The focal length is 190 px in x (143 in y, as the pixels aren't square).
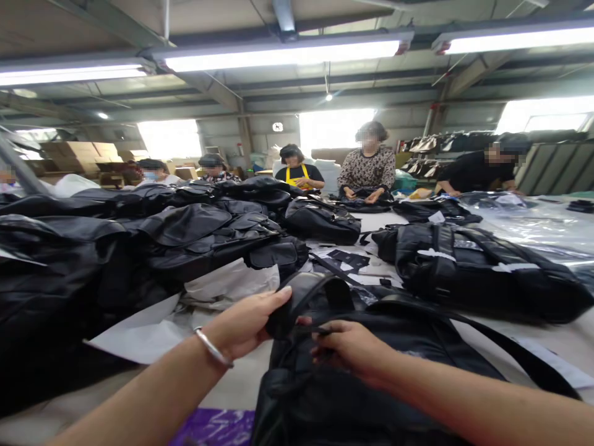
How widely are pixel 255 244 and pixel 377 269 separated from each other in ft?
1.467

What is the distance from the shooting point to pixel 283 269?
1.885 feet

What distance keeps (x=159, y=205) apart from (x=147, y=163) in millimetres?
1782

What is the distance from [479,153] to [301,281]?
1961 mm

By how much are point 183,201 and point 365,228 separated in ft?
2.813

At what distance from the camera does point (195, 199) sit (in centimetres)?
81.5

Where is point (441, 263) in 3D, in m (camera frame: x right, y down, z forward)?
(0.365, 0.137, 0.461)

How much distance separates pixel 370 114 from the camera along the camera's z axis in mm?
6542

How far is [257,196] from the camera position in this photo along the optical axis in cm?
108.7

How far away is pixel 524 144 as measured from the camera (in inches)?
46.17

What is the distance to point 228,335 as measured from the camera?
0.226 meters

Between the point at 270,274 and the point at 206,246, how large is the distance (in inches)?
9.24

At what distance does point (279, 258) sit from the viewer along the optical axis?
0.595 m

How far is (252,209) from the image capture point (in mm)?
891

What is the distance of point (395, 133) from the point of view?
7.701 meters

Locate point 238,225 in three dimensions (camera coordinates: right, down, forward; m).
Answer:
(-0.194, 0.012, 0.660)

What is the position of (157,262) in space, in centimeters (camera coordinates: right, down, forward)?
(-36.9, 14.1, 53.2)
